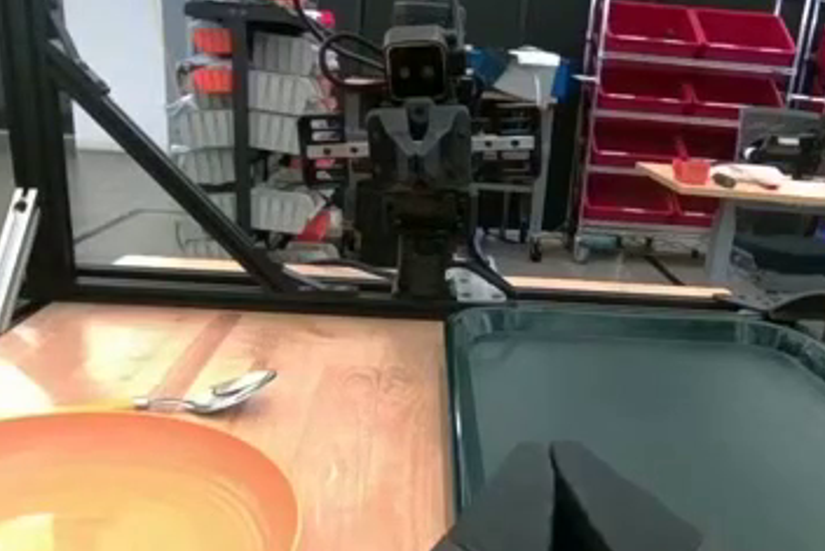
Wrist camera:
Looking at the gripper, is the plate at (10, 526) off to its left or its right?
left
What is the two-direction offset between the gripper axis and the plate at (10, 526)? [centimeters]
25 cm to the left, 17 cm down
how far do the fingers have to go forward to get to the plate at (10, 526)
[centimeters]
24 cm
